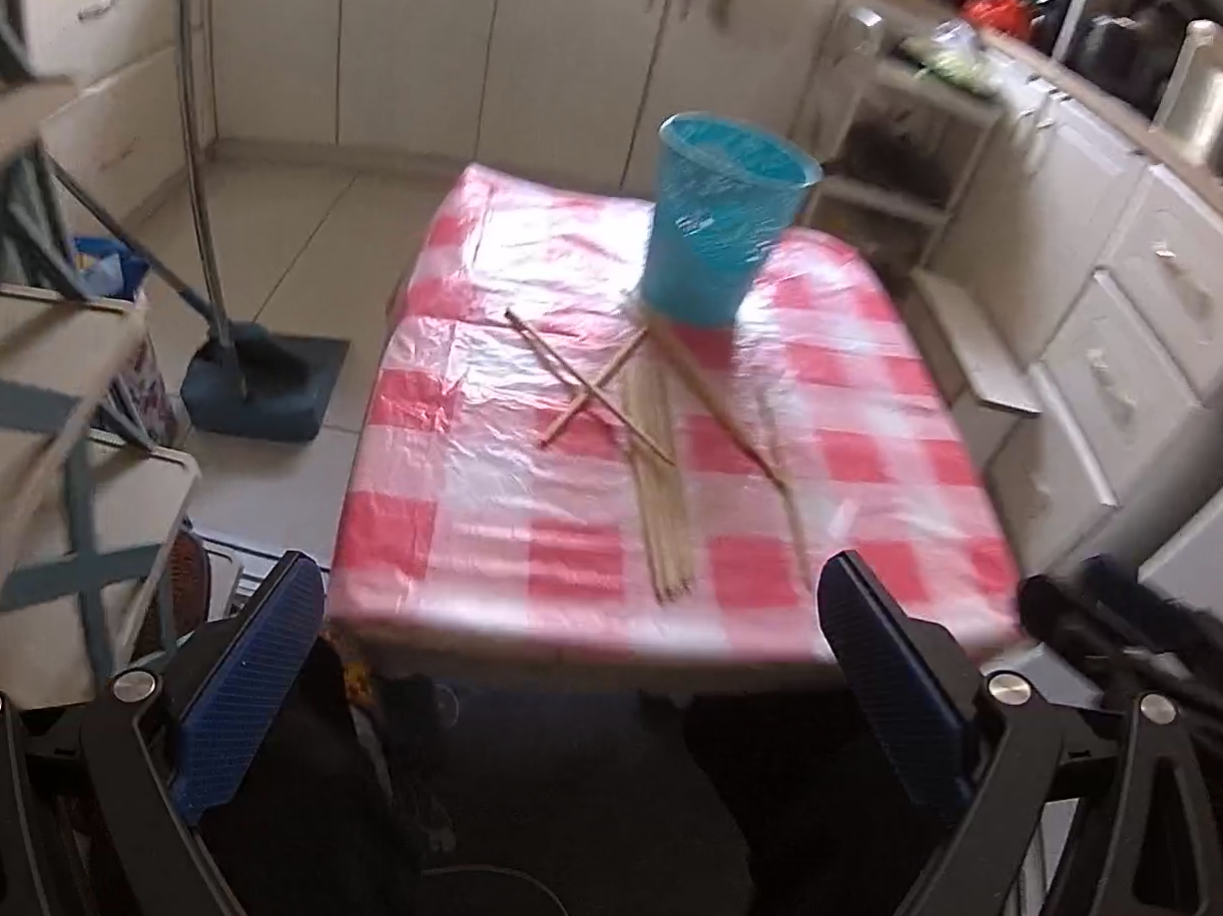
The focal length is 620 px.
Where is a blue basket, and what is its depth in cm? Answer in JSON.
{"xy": [722, 213], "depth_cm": 45.2}
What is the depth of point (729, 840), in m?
0.56
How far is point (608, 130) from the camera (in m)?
1.36
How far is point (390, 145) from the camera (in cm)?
141.5
